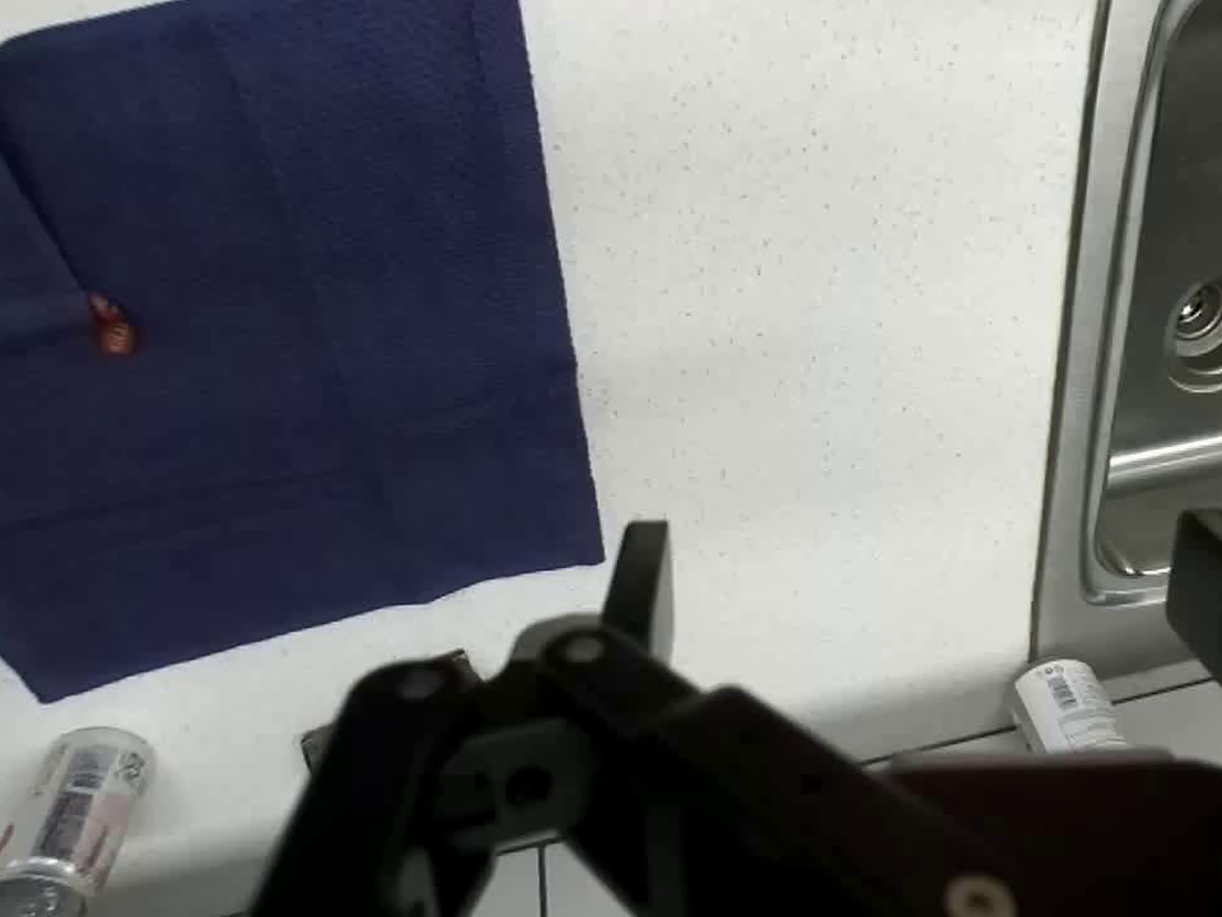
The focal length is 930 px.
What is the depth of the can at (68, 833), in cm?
49.4
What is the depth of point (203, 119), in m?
0.417
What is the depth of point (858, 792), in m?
0.082
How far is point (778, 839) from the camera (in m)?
0.078
